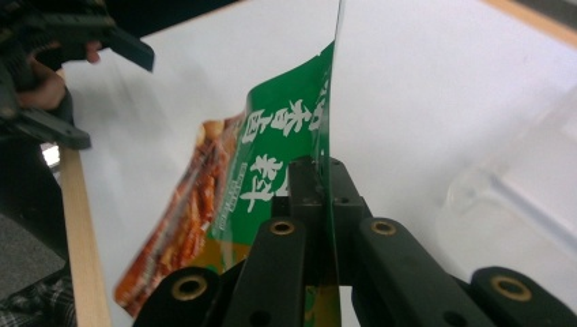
Operator: Find the distance between the surface at (223, 59) and the camera. [meters] Leave out the unit.
Robot: 0.351
Operator: Looking at this photo, is the surface at (142, 138) farther from the camera than the surface at (418, 222)? (Y/N)
Robot: Y
Operator: Could you estimate how far the surface at (362, 131) is from the camera in meters? Leave out the unit.
Robot: 0.278
